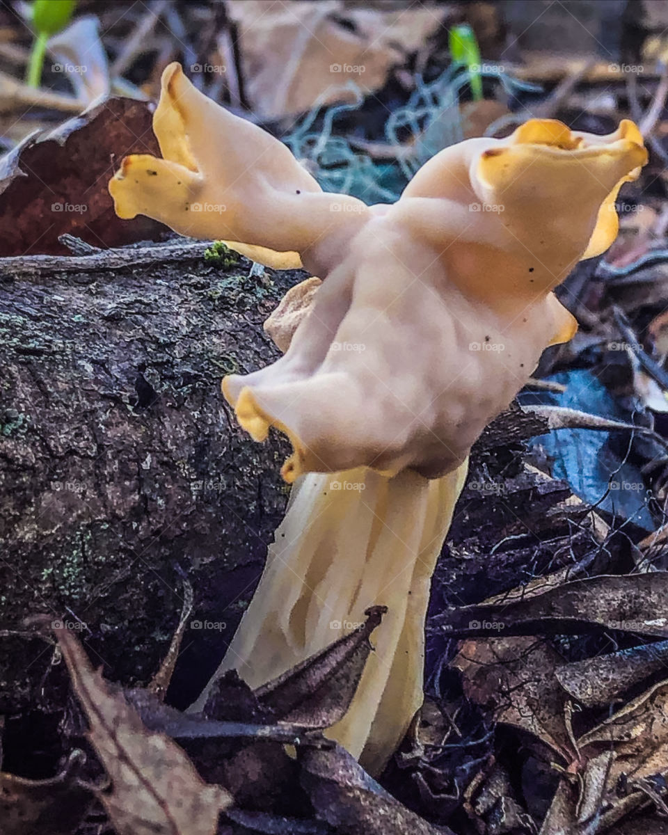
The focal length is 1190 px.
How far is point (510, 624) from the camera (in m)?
0.161
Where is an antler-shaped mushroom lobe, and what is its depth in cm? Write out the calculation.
Pixel: (227, 181)
Edges: (129, 156), (350, 234)
Size in pixels = √((350 - 129)² + (234 - 156)²) = 234 px
Real size ≈ 2.6 cm
Distance from the camera = focal length × real size / size in pixels = 1190 × 2.6 / 234 = 13.2 cm
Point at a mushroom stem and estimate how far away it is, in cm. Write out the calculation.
Pixel: (346, 579)
Edges: (328, 735), (376, 472)
Size in pixels = √((376 - 328)² + (735 - 472)²) = 267 px
Real size ≈ 3.3 cm
Distance from the camera = focal length × real size / size in pixels = 1190 × 3.3 / 267 = 14.7 cm
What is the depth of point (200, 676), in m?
0.152
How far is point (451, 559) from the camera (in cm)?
16.8
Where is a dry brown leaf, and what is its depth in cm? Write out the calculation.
Pixel: (518, 685)
Edges: (467, 640), (573, 751)
Size in pixels = √((573 - 467)² + (751 - 640)²) = 153 px
Real size ≈ 2.0 cm
Distance from the camera = focal length × real size / size in pixels = 1190 × 2.0 / 153 = 15.6 cm
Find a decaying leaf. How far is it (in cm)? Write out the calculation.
Pixel: (323, 680)
Edges: (280, 718), (387, 609)
Size in pixels = √((387 - 280)² + (718 - 609)²) = 153 px
Real size ≈ 1.8 cm
Distance from the camera = focal length × real size / size in pixels = 1190 × 1.8 / 153 = 14.0 cm
